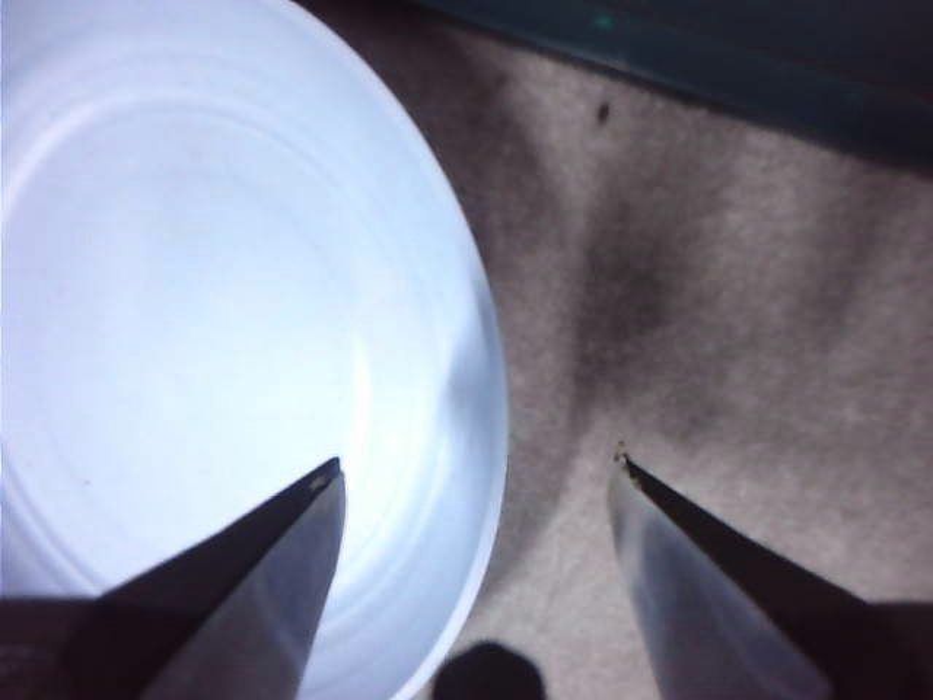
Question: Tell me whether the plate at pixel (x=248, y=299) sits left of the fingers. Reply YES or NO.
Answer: YES.

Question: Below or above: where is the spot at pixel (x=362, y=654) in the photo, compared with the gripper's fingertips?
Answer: Below.

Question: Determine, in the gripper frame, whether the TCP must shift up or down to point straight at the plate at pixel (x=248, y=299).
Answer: Up.

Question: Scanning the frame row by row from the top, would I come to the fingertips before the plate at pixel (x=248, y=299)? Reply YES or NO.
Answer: NO.

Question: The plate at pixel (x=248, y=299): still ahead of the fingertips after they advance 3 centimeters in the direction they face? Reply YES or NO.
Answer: YES.

